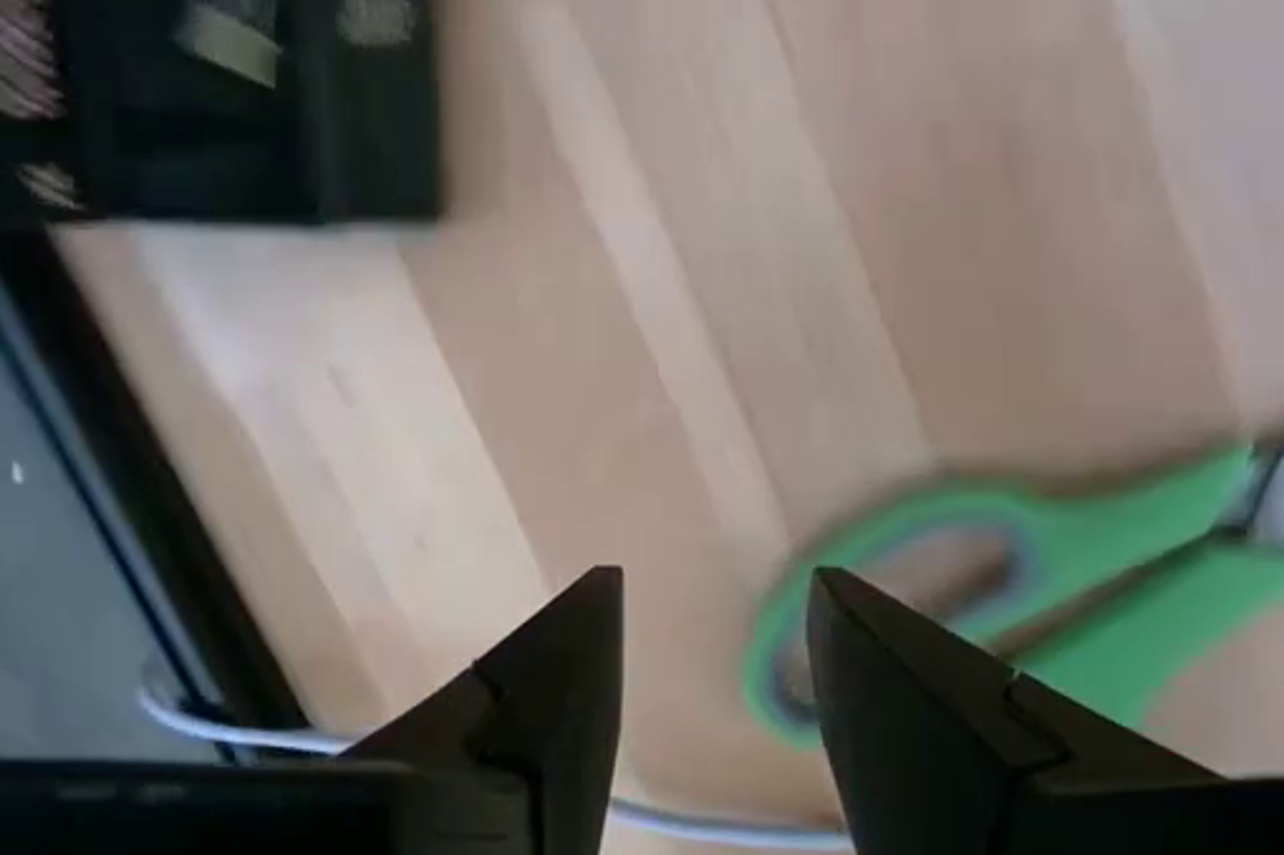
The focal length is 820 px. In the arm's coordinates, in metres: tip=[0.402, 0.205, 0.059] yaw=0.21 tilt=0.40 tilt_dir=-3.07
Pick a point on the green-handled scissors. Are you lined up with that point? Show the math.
Green-handled scissors: at (1043, 568)
Where the gripper would land: (816, 476)
Gap right in the image ≈ 0.043 m
Gap up in the image ≈ -0.011 m
Image right, in the arm's axes = (cos(yaw), sin(yaw)) = (cos(0.21), sin(0.21)) = (0.978, 0.208)
Image up, in the arm's axes = (-sin(yaw), cos(yaw)) = (-0.208, 0.978)
Move = gap right · image right + gap up · image up = 0.043 · (0.978, 0.208) + (-0.011) · (-0.208, 0.978) = (0.044, -0.002) m
New position = tip + move = (0.402, 0.205) + (0.044, -0.002) = (0.446, 0.203) m
Length of the move = √(0.044² + (-0.002)²) = 0.044 m
Lined up (within 0.02 m)? 0.044 ≥ 0.02, so no
